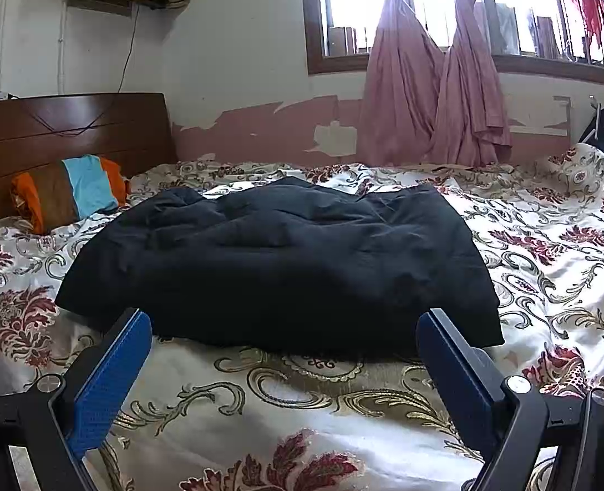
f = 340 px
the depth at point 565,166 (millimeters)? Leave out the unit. 964
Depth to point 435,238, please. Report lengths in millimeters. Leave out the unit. 335
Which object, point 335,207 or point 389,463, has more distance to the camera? point 335,207
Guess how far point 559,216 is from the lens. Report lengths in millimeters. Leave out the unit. 786
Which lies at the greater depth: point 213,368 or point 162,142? point 162,142
